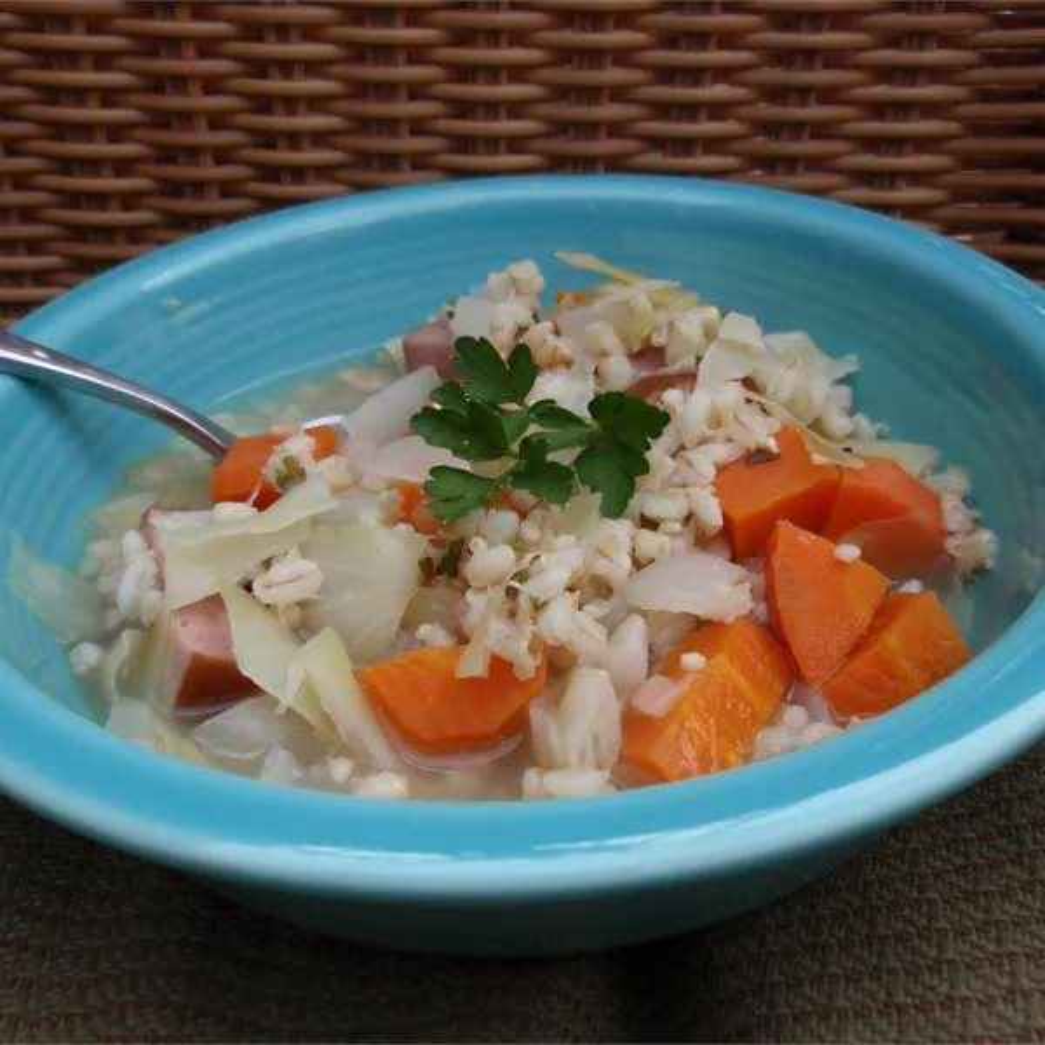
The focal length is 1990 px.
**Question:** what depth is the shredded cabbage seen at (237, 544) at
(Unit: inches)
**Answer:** Roughly 11.8 inches.

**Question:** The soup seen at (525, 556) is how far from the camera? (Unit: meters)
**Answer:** Roughly 0.291 meters.

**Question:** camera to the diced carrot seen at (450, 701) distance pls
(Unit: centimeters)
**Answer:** Roughly 28.0 centimeters.

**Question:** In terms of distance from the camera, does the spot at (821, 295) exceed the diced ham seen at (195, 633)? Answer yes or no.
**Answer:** Yes.

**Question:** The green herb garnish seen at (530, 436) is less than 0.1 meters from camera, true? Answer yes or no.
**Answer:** No.

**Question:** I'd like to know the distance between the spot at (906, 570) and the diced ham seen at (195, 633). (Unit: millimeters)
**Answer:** Roughly 115 millimeters.

